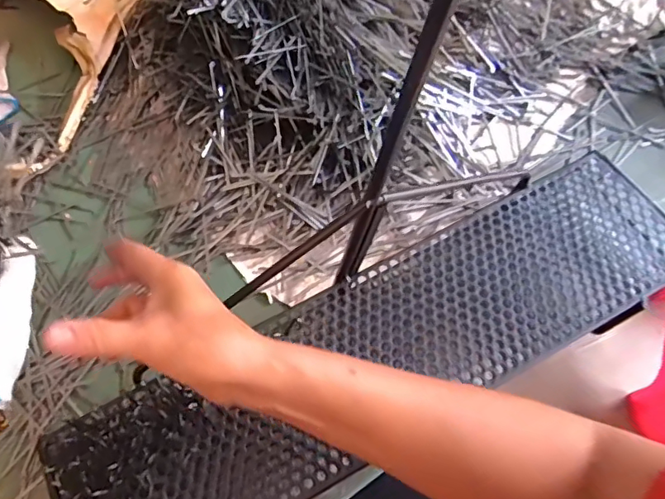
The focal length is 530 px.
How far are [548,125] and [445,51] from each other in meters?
0.165

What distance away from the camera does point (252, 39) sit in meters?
0.637

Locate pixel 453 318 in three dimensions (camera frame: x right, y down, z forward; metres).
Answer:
(0.105, 0.060, 0.501)

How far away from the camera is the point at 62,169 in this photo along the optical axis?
626 millimetres

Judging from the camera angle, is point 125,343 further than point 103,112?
No

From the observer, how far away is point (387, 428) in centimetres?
32.8

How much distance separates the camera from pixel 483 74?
75.2 centimetres

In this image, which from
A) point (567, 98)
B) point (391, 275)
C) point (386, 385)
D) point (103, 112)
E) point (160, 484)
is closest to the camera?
point (386, 385)

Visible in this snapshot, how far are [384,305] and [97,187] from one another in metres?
0.382

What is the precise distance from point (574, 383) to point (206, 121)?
3.438ft

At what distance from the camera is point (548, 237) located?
1.845 feet

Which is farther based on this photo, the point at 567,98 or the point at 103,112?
the point at 567,98

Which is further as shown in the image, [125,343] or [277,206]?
[277,206]

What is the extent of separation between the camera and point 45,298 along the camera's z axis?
554mm

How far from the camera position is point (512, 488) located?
33.8 cm

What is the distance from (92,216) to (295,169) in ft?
0.839

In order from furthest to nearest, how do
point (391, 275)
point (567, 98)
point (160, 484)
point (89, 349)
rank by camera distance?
1. point (567, 98)
2. point (391, 275)
3. point (160, 484)
4. point (89, 349)

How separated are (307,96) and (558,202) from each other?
11.62 inches

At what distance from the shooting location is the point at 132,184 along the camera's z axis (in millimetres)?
633

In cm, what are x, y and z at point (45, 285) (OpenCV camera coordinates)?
(-32.5, 4.1, 55.9)

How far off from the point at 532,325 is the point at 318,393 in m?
0.279

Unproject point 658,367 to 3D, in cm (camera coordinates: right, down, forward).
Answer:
(65.7, 23.7, 122.0)

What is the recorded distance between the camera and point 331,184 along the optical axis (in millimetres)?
645
